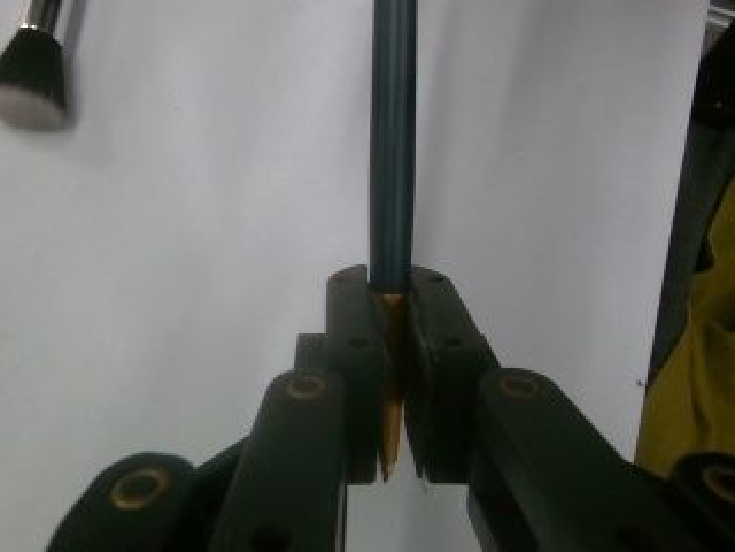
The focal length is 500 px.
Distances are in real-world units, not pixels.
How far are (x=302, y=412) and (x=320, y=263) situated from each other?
10.6 centimetres

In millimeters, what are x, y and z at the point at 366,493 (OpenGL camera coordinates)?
(-1, -66, -151)

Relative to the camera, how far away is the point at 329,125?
0.180 metres

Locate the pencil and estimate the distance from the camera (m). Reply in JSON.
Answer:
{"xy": [393, 139], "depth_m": 0.090}

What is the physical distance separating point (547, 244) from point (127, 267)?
14.3 cm

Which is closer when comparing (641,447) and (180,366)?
(180,366)

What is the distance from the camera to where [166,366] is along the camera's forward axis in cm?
15.1

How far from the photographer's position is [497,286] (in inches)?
6.82

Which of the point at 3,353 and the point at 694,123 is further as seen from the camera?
the point at 694,123

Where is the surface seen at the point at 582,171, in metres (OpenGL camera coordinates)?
(0.079, 0.039, -0.189)

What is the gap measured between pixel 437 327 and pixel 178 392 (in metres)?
0.101

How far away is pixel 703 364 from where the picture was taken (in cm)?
23.7

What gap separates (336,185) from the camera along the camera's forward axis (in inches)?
6.87

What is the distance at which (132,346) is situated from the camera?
151 millimetres

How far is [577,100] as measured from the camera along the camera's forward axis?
7.74 inches

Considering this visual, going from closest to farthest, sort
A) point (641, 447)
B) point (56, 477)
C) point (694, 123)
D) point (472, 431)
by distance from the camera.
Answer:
point (472, 431) → point (56, 477) → point (641, 447) → point (694, 123)

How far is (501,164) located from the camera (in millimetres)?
185

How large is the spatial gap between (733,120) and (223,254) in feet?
0.924
